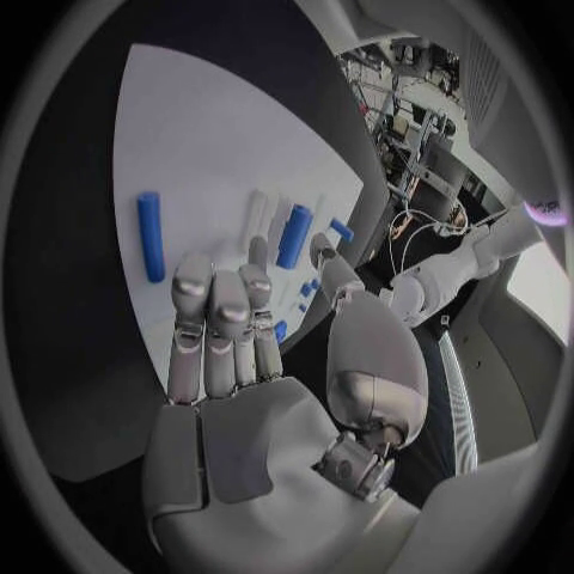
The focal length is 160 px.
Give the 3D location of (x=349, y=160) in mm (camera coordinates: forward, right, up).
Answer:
(221, 111, 165)

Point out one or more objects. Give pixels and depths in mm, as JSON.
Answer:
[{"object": "board", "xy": [203, 133], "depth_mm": 82}, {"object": "cylinder", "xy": [292, 236], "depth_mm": 176}]

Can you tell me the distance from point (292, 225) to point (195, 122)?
0.12 metres

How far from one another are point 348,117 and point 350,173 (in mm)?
89

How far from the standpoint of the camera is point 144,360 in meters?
0.14

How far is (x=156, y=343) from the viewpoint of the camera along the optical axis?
5.46 inches

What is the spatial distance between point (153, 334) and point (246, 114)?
0.18 metres

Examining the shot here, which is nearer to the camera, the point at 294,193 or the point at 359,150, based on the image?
the point at 294,193

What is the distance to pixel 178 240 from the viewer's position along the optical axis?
11.2 cm

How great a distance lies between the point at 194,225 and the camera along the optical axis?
11.5 centimetres

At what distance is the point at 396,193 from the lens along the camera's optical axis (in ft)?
3.05

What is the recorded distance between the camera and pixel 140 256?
0.304ft

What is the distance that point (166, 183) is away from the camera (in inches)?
3.30

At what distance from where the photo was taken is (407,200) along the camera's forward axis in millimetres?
878

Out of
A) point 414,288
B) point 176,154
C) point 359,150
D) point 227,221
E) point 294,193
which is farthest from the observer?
point 414,288

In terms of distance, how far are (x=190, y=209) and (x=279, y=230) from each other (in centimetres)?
10.7

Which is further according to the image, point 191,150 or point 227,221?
point 227,221

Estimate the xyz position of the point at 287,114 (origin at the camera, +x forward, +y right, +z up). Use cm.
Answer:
(11.3, 0.4, 12.4)
